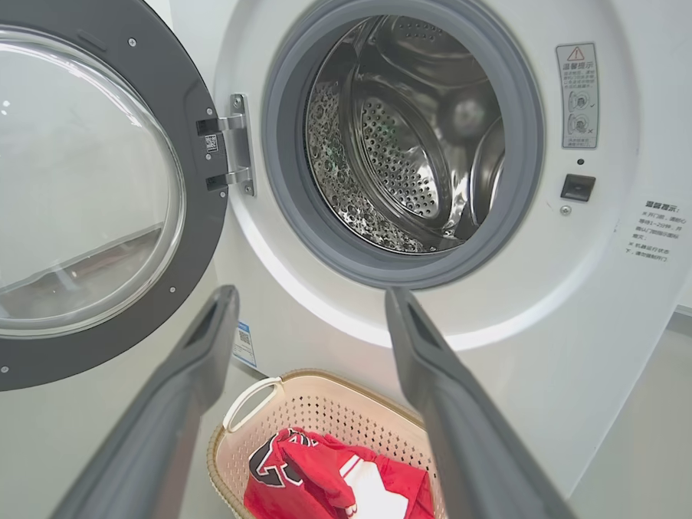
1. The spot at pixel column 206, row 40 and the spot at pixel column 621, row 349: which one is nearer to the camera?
The spot at pixel column 621, row 349
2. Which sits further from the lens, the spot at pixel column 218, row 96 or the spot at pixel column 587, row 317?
The spot at pixel column 218, row 96
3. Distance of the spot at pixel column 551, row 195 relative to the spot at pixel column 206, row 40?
16.1 inches
